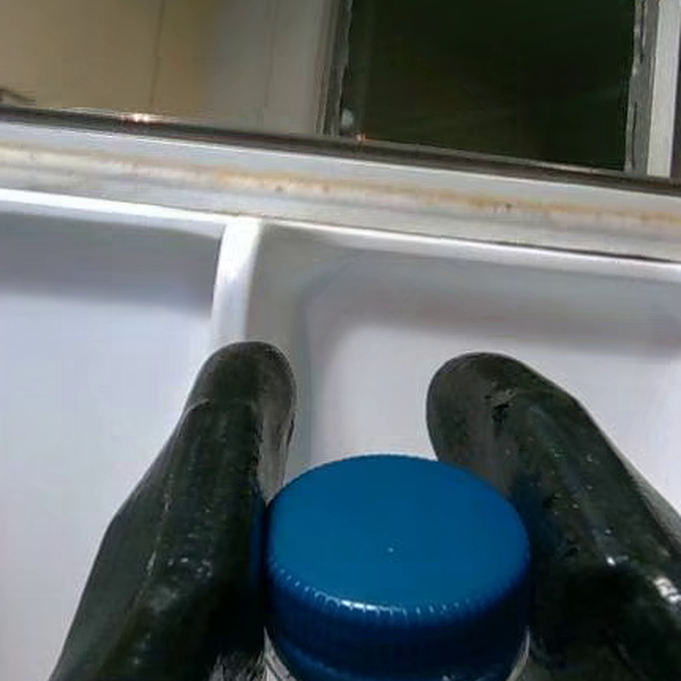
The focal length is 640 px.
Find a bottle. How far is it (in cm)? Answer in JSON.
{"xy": [392, 579], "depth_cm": 5.9}
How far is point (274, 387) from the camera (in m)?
0.08
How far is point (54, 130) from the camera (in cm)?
22.5
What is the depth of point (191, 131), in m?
0.23
